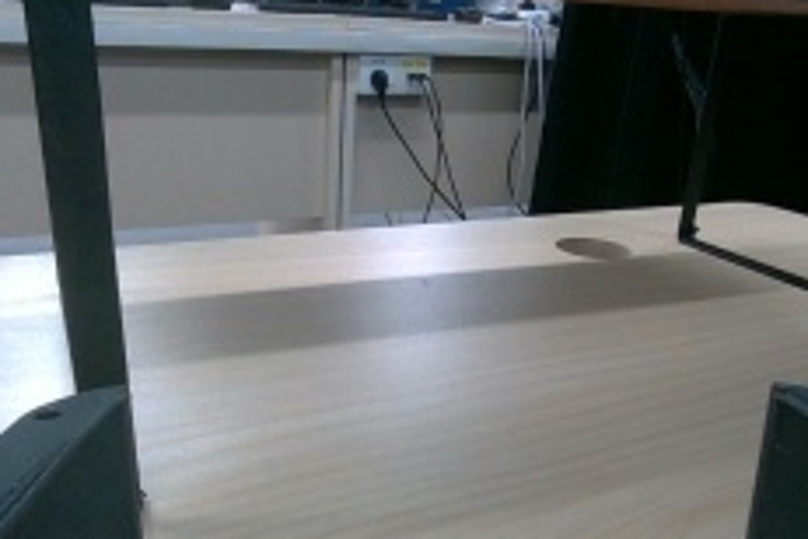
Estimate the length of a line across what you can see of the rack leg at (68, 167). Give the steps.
Real size ~ 1.4 cm
Edges: (45, 170), (107, 163)
Size in the image = sqrt((107 - 45)**2 + (170 - 163)**2) = 62 px
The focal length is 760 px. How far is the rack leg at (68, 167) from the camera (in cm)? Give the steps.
Distance from the camera = focal length * real size / size in the image = 760 * 1.4 / 62 = 17.2 cm
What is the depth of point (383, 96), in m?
1.43
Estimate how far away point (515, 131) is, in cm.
158.9
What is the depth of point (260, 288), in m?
0.39
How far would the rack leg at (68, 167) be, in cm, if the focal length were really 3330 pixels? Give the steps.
Distance from the camera = focal length * real size / size in the image = 3330 * 1.4 / 62 = 75.2 cm
